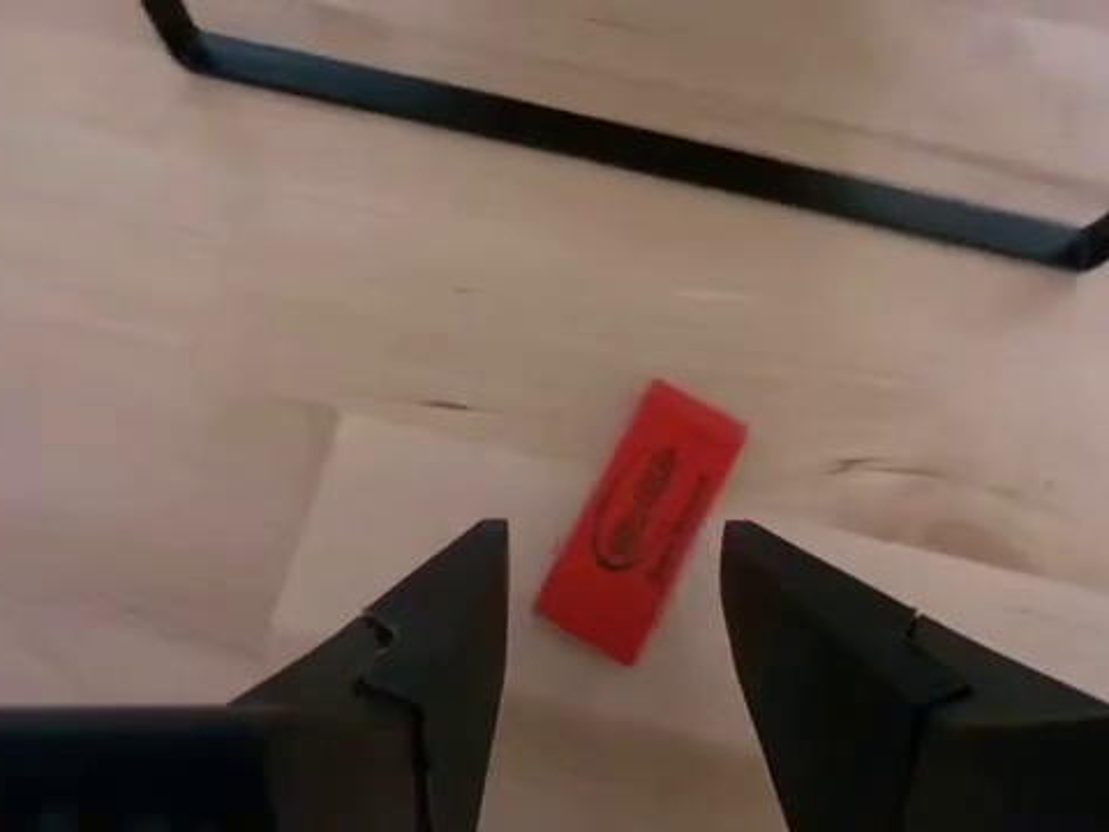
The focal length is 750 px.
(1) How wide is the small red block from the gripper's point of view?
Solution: approximately 0.019 m
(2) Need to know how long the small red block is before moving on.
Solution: approximately 0.047 m
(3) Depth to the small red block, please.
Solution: approximately 0.128 m
